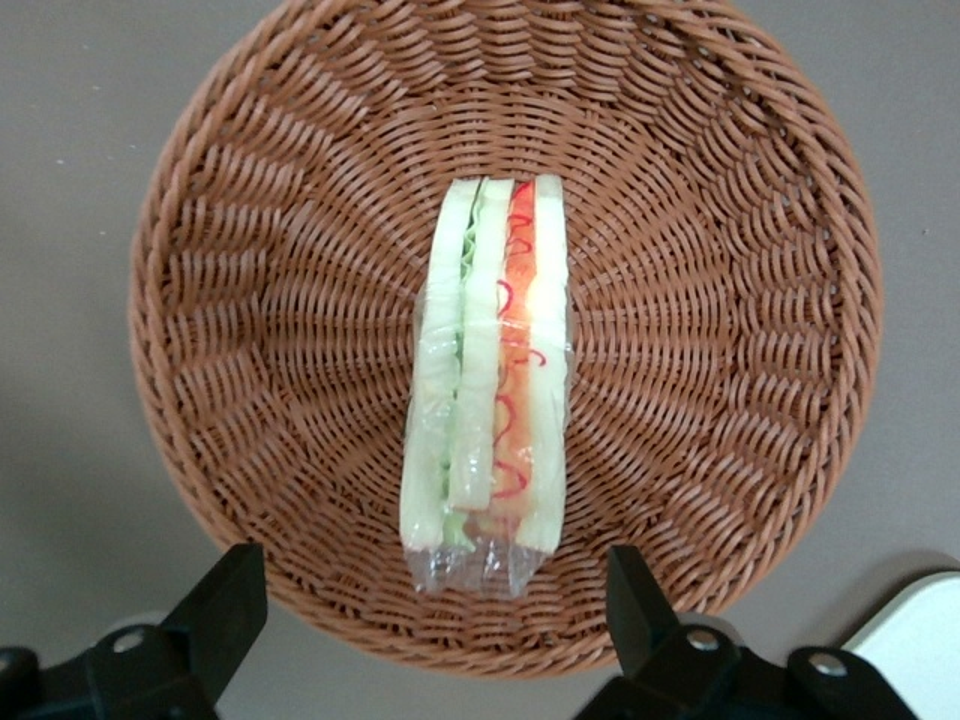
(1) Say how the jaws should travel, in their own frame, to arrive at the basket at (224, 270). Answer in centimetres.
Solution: 9.9 to the left / 7.9 up / 10.0 forward
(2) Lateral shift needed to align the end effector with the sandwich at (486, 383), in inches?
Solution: 0.5 to the right
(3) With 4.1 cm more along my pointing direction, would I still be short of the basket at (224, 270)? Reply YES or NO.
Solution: YES
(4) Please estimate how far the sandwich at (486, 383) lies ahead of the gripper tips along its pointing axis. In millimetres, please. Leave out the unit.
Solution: 25
